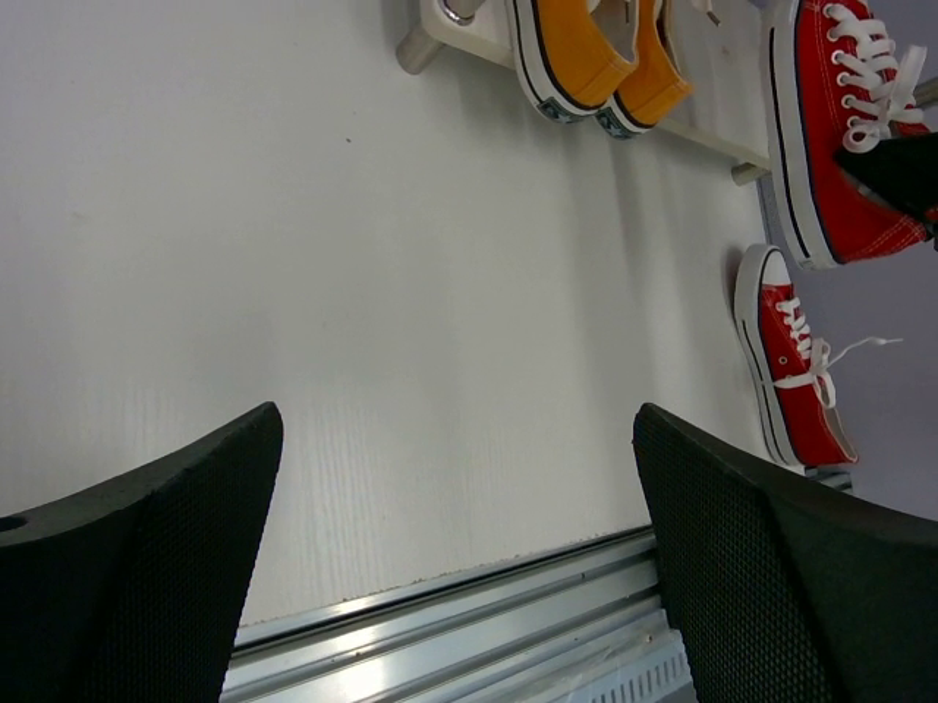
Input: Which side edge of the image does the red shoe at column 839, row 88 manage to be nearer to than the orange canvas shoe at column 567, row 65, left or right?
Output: Right
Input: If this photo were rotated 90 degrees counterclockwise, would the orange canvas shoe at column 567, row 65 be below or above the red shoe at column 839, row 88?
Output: Below
